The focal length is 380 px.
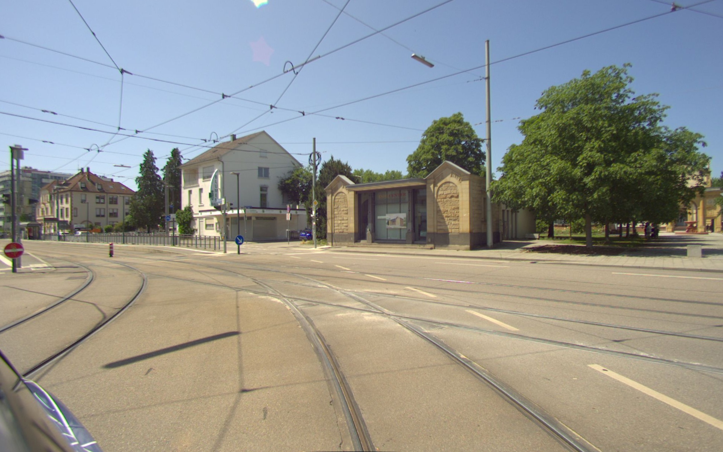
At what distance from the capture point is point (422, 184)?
2459cm

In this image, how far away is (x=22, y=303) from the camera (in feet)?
24.5

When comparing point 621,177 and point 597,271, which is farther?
point 621,177

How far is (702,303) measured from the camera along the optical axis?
6.44m

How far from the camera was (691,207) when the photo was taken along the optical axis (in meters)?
18.2

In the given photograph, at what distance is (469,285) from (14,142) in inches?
765

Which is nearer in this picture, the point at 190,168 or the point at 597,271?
the point at 597,271

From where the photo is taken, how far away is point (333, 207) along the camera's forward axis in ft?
97.3

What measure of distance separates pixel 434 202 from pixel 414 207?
218 centimetres

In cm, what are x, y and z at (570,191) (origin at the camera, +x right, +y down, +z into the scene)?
(1045, -159, 1828)

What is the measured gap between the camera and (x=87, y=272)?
42.5 ft

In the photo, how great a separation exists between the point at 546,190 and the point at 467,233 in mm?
5173

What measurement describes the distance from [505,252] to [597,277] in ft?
31.6

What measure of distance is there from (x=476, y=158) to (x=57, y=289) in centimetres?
3977

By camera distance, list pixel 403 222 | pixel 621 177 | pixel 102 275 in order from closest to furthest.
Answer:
pixel 102 275, pixel 621 177, pixel 403 222

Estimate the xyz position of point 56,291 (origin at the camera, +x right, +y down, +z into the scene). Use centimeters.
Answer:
(-698, 152, 876)

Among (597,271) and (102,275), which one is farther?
(102,275)

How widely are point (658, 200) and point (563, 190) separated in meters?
4.28

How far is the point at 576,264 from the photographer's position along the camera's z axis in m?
13.0

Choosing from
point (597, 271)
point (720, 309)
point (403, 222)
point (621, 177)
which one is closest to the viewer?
point (720, 309)

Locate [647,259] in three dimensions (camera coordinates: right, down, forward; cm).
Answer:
(1126, 130, 1448)

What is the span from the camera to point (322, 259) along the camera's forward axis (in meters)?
16.2

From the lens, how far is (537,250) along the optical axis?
19628 millimetres
